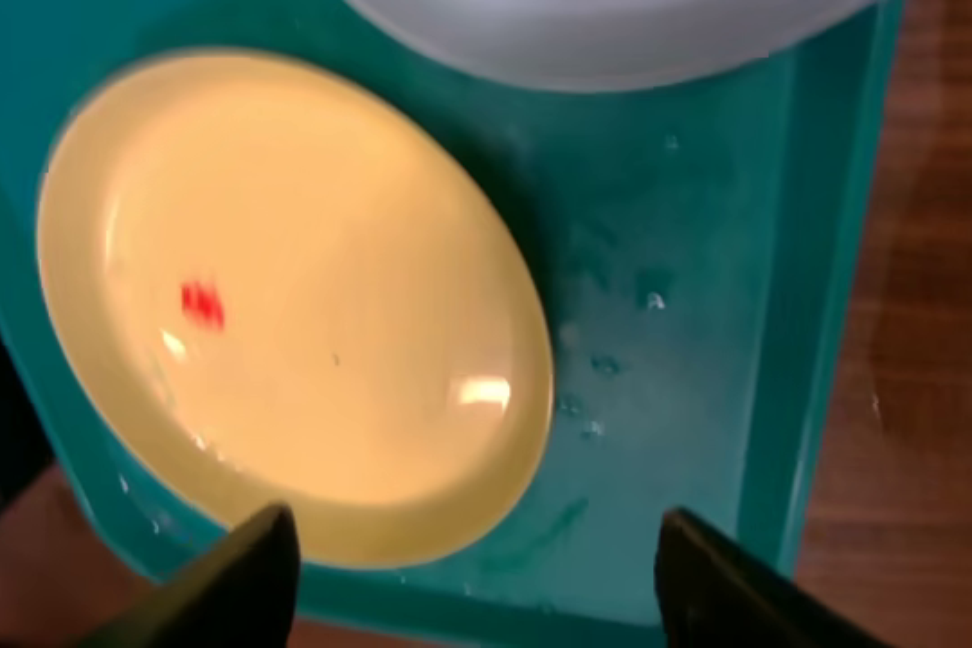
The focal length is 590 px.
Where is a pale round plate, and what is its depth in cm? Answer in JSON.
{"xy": [290, 296], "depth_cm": 20.5}
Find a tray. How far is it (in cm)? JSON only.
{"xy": [679, 191], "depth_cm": 16.1}
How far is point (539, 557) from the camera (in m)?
0.231
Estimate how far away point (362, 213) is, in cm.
18.3
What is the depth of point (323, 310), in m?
0.204
